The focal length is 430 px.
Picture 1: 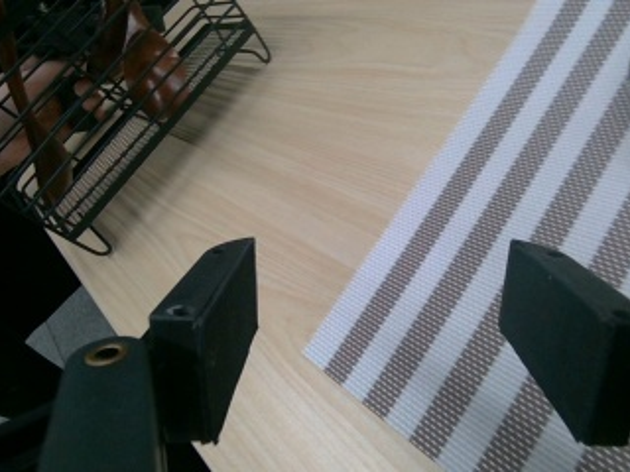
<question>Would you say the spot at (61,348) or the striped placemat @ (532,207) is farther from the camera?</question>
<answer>the spot at (61,348)</answer>
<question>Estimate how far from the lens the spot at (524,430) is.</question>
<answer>13.0 cm</answer>
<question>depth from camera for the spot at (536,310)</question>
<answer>8.3 cm</answer>
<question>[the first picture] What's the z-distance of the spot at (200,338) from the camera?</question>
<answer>6.8 cm</answer>
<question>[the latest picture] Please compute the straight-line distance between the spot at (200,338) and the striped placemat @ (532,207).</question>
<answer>14.5 cm</answer>
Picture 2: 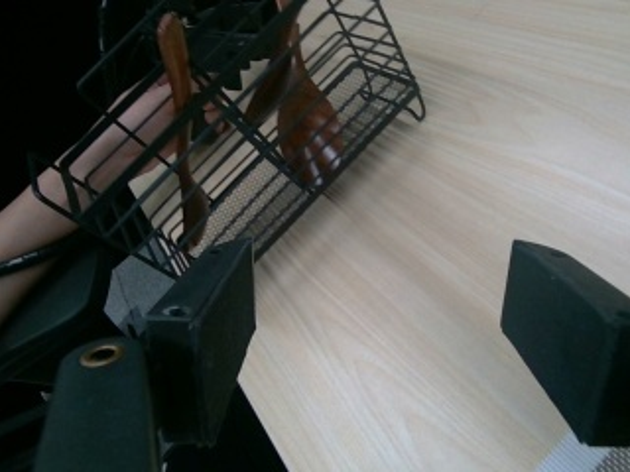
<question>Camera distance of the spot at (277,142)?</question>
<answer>27.8 cm</answer>
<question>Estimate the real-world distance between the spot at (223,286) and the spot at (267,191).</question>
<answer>28.6 cm</answer>
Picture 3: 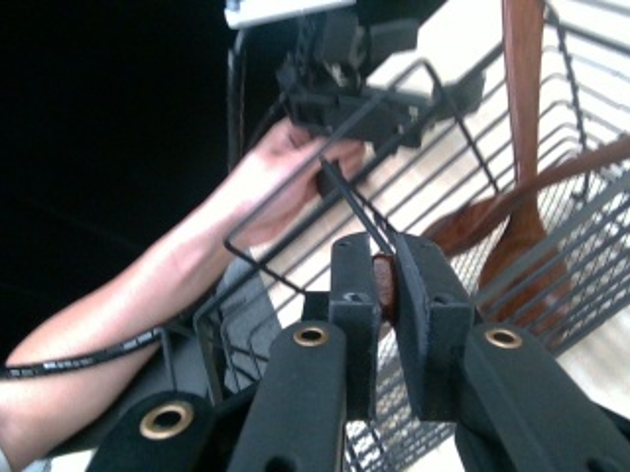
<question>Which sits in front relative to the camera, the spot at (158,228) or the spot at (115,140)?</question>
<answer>the spot at (115,140)</answer>
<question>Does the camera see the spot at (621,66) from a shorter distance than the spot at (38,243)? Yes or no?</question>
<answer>yes</answer>
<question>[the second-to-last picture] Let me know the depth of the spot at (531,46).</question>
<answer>28.9 cm</answer>
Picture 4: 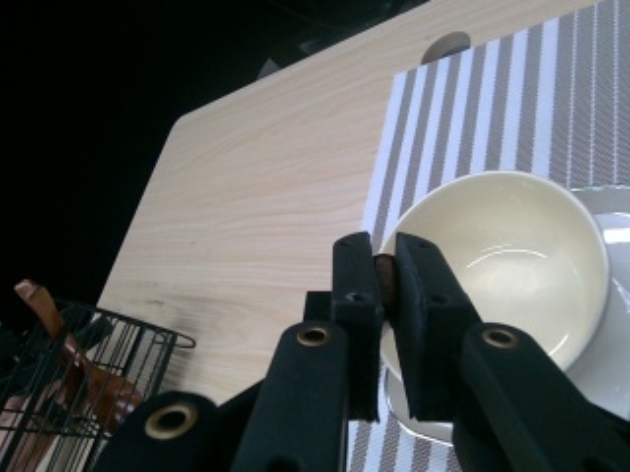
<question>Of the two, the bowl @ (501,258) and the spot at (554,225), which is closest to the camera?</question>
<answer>the spot at (554,225)</answer>
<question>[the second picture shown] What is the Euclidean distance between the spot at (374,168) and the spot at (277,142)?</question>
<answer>7.7 cm</answer>
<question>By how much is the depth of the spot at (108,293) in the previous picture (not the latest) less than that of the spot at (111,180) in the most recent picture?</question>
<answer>92.1 cm</answer>
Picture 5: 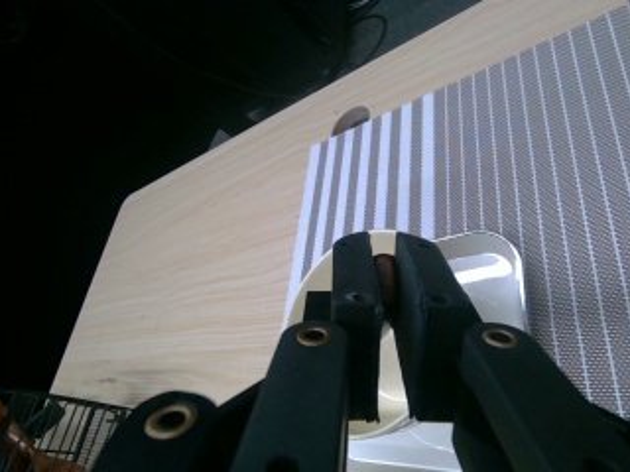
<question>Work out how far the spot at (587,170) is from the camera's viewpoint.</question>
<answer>26.1 cm</answer>
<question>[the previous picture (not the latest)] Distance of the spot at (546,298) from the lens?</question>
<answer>23.3 cm</answer>
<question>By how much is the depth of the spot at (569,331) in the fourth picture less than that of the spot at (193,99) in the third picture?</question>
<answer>74.0 cm</answer>
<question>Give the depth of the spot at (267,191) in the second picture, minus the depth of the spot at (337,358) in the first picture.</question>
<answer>18.4 cm</answer>
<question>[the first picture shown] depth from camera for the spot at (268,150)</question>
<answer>28.1 cm</answer>
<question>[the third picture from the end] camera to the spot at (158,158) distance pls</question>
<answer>103.3 cm</answer>
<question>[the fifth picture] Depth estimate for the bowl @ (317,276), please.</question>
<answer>28.7 cm</answer>
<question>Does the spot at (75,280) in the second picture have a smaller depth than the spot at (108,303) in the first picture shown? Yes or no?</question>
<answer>no</answer>
